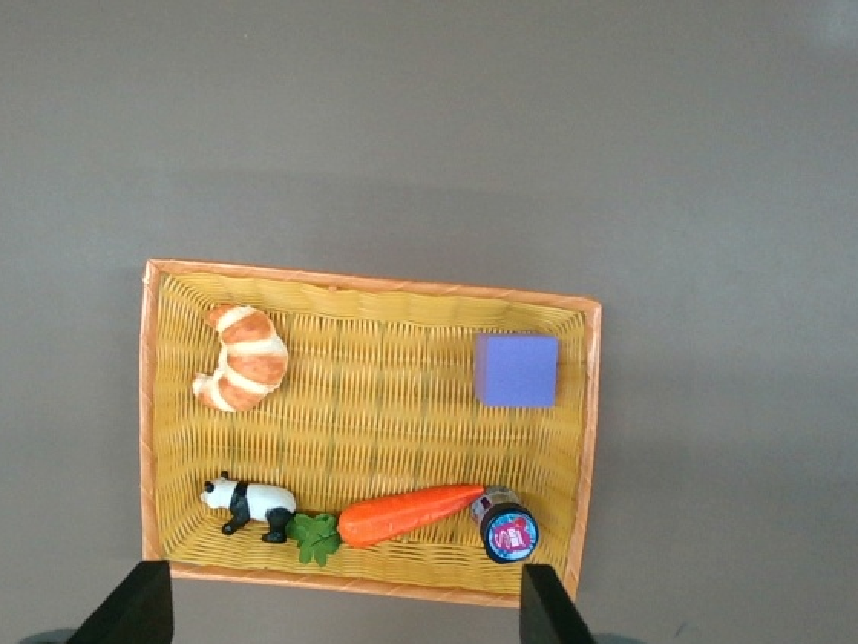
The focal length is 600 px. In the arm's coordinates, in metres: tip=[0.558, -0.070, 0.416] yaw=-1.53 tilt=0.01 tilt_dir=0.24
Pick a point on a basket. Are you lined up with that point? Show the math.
Basket: at (376, 413)
Spot straight below the gripper: (374, 406)
Error right in the image ≈ 0.002 m
Error up in the image ≈ -0.007 m
Image right, in the arm's axes = (cos(yaw), sin(yaw)) = (cos(-1.53), sin(-1.53)) = (0.041, -0.999)
Image up, in the arm's axes = (-sin(yaw), cos(yaw)) = (0.999, 0.041)
Move = error right × image right + error up × image up = 0.002 × (0.041, -0.999) + (-0.007) × (0.999, 0.041) = (-0.007, -0.002) m
Goal = tip + move = (0.558, -0.070) + (-0.007, -0.002) = (0.551, -0.072) m
Length of the move = √((-0.007)² + (-0.002)²) = 0.007 m
Lined up (within 0.02 m)? 0.007 < 0.02, so yes
